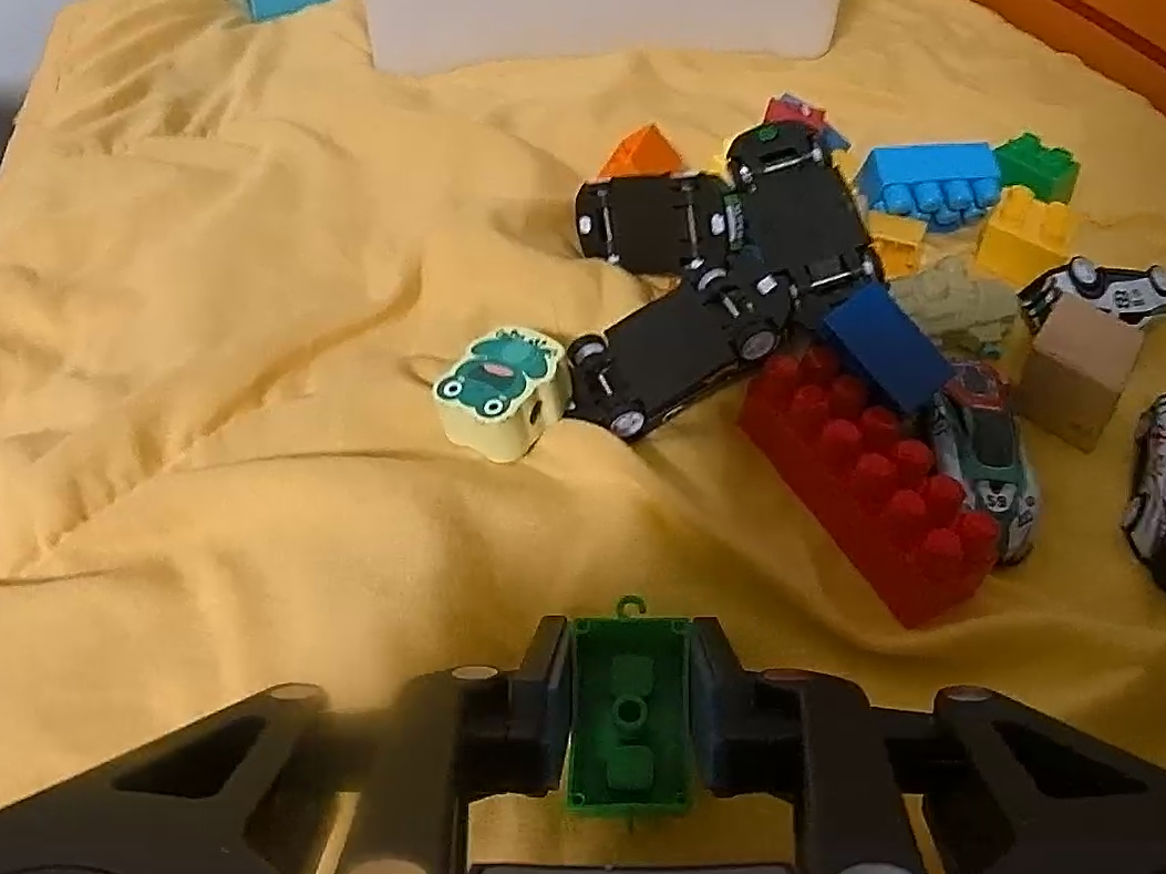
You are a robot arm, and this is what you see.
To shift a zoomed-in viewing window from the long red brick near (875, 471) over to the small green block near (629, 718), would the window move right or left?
Left

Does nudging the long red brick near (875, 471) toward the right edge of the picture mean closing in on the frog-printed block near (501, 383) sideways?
No

